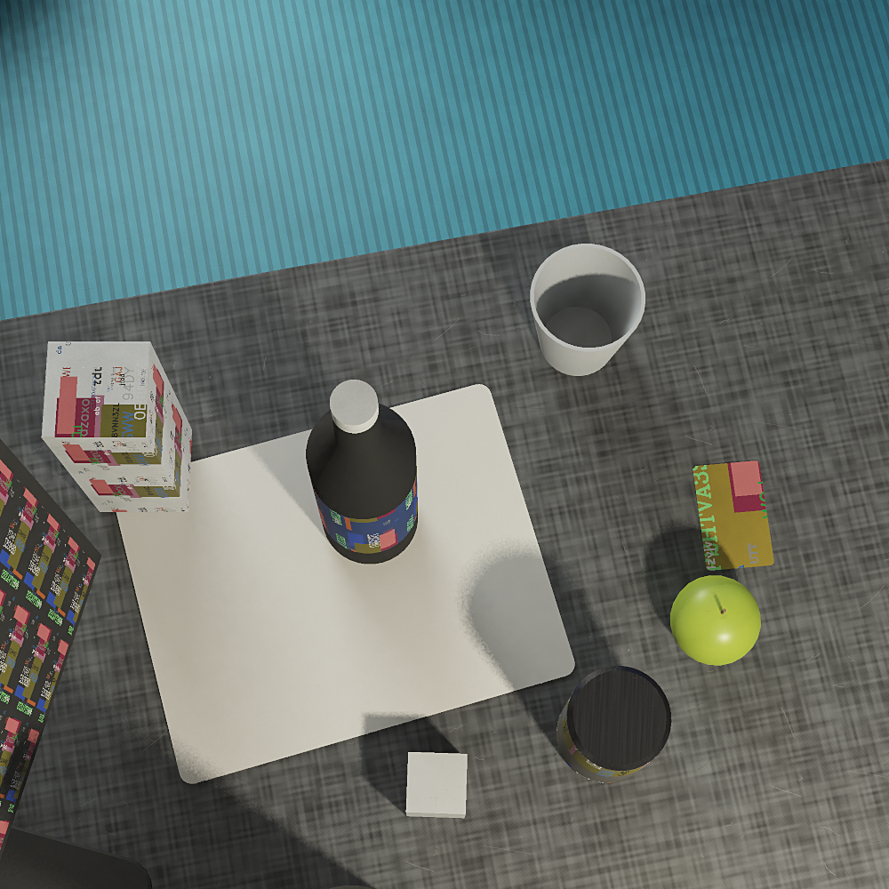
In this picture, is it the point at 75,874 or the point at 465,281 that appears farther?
the point at 465,281

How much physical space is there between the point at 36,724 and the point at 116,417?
21.1 cm

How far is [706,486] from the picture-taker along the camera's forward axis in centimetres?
134.2

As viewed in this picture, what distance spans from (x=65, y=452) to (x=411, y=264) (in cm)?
36.4

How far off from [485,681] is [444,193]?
3.048 ft

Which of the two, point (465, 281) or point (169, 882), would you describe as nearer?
point (169, 882)

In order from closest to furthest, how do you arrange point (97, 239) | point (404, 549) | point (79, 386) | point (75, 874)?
1. point (79, 386)
2. point (75, 874)
3. point (404, 549)
4. point (97, 239)

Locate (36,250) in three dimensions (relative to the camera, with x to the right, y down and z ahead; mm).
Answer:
(-500, -238, 2056)

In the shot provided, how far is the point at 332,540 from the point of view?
1.300m

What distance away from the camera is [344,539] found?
1.253 meters

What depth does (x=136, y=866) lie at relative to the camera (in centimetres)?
124.7

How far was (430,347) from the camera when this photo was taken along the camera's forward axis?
137.4 centimetres

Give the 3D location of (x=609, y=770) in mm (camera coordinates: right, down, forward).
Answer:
(116, 229, 1179)

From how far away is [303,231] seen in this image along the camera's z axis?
206.6cm

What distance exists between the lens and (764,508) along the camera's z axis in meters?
1.337

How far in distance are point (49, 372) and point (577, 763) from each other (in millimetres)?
470

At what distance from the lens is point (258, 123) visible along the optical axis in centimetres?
210.6
